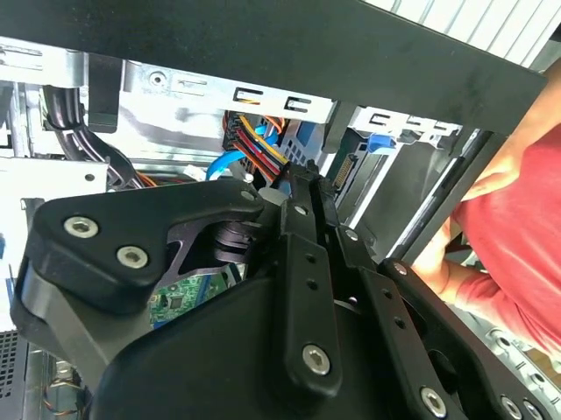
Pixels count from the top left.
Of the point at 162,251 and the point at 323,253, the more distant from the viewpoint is the point at 323,253.
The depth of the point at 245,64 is 11.9 centimeters.
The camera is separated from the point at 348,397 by 6.6 centimeters.
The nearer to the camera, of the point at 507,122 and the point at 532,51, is the point at 507,122.
